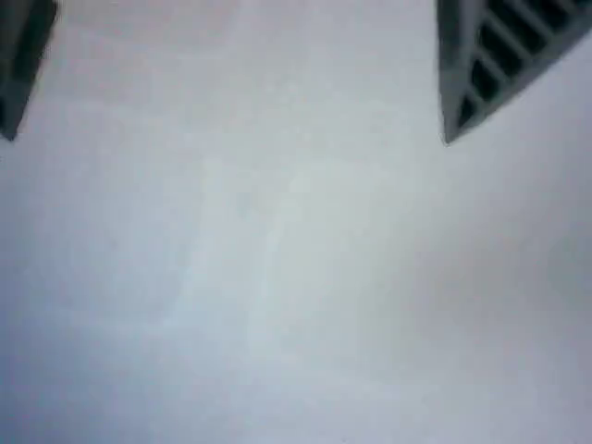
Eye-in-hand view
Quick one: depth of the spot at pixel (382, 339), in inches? 8.9
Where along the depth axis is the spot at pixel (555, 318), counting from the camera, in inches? 8.8
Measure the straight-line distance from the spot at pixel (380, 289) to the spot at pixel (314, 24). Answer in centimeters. 15.7
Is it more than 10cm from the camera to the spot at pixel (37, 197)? yes
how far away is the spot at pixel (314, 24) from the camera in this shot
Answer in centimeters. 24.4
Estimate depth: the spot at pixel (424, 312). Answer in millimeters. 225
